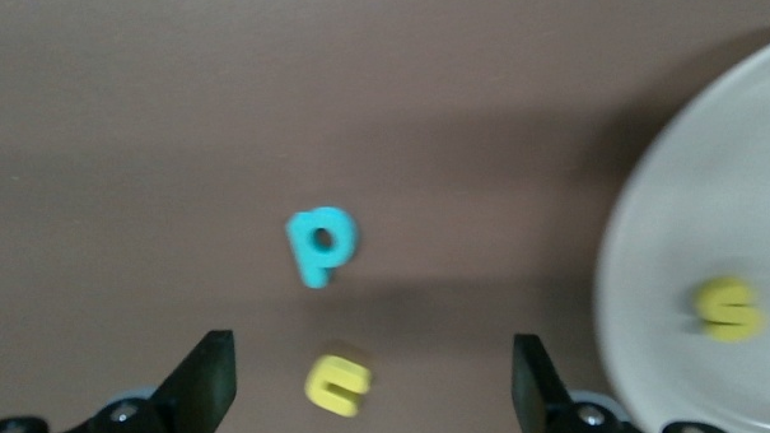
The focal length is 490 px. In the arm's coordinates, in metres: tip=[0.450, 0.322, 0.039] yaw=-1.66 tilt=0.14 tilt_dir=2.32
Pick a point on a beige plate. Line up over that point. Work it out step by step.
Beige plate: pixel (713, 229)
Going straight down, the gripper lands at: (395, 281)
Error right in the picture ≈ 0.125 m
Error up in the picture ≈ 0.027 m
Picture right, in the arm's axes = (cos(yaw), sin(yaw)) = (cos(-1.66), sin(-1.66)) = (-0.089, -0.996)
Picture up, in the arm's axes = (-sin(yaw), cos(yaw)) = (0.996, -0.089)
Move = error right × picture right + error up × picture up = 0.125 × (-0.089, -0.996) + 0.027 × (0.996, -0.089) = (0.016, -0.127) m
Target = tip + move = (0.450, 0.322) + (0.016, -0.127) = (0.466, 0.195) m
Distance to move = √(0.016² + (-0.127)²) = 0.128 m
Lined up to begin with (within 0.02 m)? 0.128 ≥ 0.02, so no
